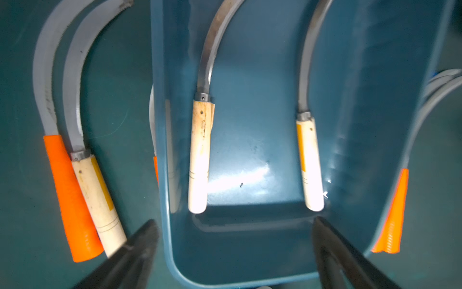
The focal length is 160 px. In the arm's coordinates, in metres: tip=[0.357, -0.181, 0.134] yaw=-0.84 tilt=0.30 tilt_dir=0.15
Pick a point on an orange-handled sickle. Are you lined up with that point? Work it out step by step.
Orange-handled sickle: at (85, 246)
Spot straight below the gripper: (214, 161)
Error right in the image ≈ -0.157 m
Error up in the image ≈ -0.088 m
Image right, in the arm's axes = (cos(yaw), sin(yaw)) = (cos(-0.84), sin(-0.84)) = (0.667, -0.745)
Image up, in the arm's axes = (-sin(yaw), cos(yaw)) = (0.745, 0.667)
Move = error right × image right + error up × image up = -0.157 × (0.667, -0.745) + (-0.088) × (0.745, 0.667) = (-0.170, 0.058) m
Goal = tip + move = (0.357, -0.181) + (-0.170, 0.058) = (0.187, -0.123) m
Distance to move = √((-0.170)² + 0.058²) = 0.180 m
Lined up (within 0.02 m)? 0.180 ≥ 0.02, so no
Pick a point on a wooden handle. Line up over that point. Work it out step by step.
Wooden handle: at (98, 200)
Spot straight below the gripper: (214, 161)
Error right in the image ≈ -0.133 m
Error up in the image ≈ -0.031 m
Image right, in the arm's axes = (cos(yaw), sin(yaw)) = (cos(-0.84), sin(-0.84)) = (0.667, -0.745)
Image up, in the arm's axes = (-sin(yaw), cos(yaw)) = (0.745, 0.667)
Move = error right × image right + error up × image up = -0.133 × (0.667, -0.745) + (-0.031) × (0.745, 0.667) = (-0.112, 0.078) m
Goal = tip + move = (0.357, -0.181) + (-0.112, 0.078) = (0.245, -0.103) m
Distance to move = √((-0.112)² + 0.078²) = 0.136 m
Lined up before the move (within 0.02 m)? 0.136 ≥ 0.02, so no
